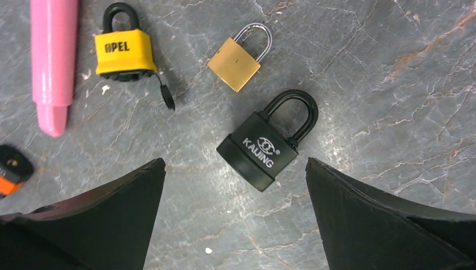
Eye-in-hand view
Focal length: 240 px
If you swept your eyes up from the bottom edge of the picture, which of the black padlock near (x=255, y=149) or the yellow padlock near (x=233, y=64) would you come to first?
the black padlock
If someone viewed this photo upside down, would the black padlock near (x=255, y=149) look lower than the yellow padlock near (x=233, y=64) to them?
no
